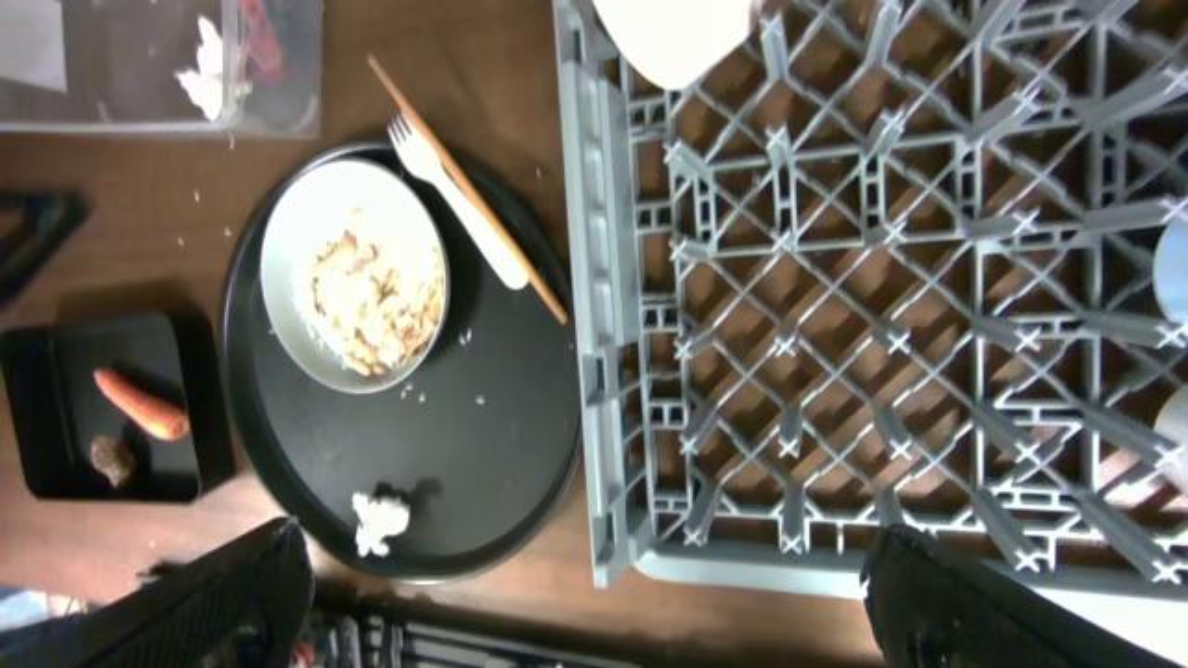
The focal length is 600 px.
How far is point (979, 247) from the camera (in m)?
0.34
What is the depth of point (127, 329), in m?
0.62
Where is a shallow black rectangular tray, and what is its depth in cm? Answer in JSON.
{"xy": [154, 346], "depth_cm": 60.5}
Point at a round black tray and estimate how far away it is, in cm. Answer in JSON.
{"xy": [472, 446], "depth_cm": 48.5}
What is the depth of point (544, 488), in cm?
46.5
